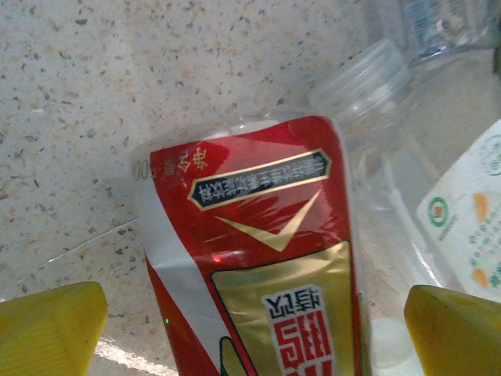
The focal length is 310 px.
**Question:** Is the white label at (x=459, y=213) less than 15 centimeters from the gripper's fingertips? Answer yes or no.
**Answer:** Yes.

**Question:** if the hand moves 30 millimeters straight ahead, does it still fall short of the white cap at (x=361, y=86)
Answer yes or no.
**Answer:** Yes.

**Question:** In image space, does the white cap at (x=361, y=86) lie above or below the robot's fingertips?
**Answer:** Above.

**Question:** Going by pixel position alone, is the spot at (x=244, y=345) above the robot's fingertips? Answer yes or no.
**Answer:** No.

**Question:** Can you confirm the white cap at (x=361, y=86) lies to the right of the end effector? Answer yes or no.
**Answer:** Yes.

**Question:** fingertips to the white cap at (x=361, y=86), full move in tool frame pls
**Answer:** Right by 4.2 centimeters, up by 5.4 centimeters and forward by 6.0 centimeters.

